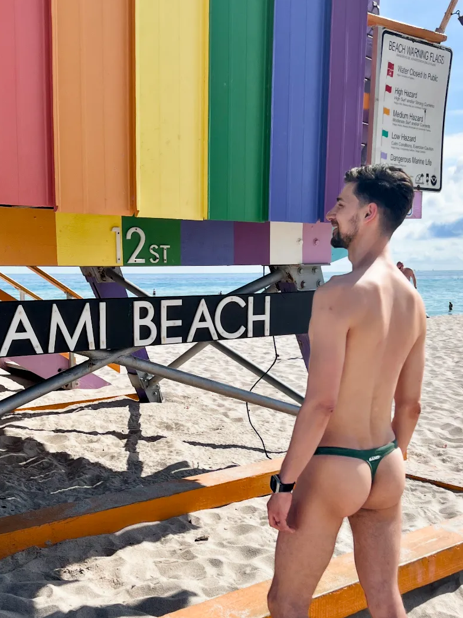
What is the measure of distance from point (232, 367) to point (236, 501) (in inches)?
280

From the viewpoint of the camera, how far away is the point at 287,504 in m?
2.31

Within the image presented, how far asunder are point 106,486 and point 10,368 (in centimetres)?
243

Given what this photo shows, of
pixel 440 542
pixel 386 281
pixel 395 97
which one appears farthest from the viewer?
pixel 395 97

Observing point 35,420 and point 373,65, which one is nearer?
point 373,65

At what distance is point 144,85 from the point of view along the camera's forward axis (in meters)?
4.53

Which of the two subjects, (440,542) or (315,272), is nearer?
(440,542)

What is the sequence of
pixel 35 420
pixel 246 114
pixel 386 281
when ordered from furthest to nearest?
pixel 35 420 → pixel 246 114 → pixel 386 281

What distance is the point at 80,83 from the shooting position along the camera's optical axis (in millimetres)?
4295

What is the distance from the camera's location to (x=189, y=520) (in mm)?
4851

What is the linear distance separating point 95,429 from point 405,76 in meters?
4.25

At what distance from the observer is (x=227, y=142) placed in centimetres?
499

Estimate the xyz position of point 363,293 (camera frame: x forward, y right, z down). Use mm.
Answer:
(2337, 422, -49)

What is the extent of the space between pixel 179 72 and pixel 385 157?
84.4 inches

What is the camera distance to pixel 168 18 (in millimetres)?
4621

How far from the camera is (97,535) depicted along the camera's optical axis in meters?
4.54

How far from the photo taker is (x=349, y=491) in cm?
234

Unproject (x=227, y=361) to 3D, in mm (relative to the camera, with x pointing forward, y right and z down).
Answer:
(13242, -69, 956)

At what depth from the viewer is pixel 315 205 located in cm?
553

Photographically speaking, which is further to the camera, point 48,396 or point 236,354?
point 48,396

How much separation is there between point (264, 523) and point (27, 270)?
214 feet

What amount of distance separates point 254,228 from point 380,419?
3212 mm

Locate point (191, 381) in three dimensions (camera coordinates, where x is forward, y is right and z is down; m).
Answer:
(5.16, -0.29, 0.52)
